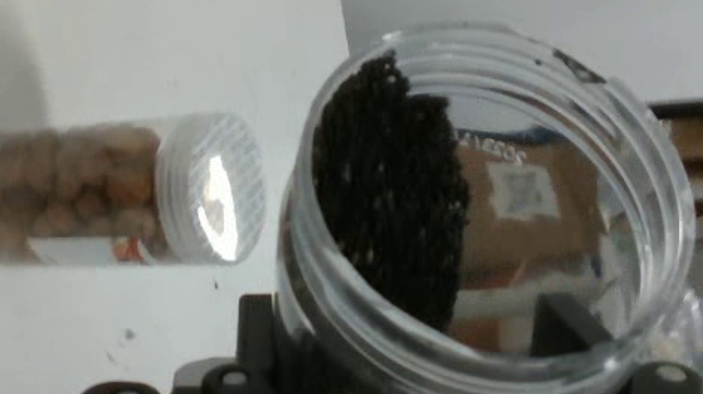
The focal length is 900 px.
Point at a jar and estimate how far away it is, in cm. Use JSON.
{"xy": [161, 191], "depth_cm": 35.6}
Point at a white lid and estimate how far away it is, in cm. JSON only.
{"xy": [211, 187], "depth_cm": 36.1}
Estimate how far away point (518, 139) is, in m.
0.176
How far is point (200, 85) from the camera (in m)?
0.582
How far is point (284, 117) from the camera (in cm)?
68.9
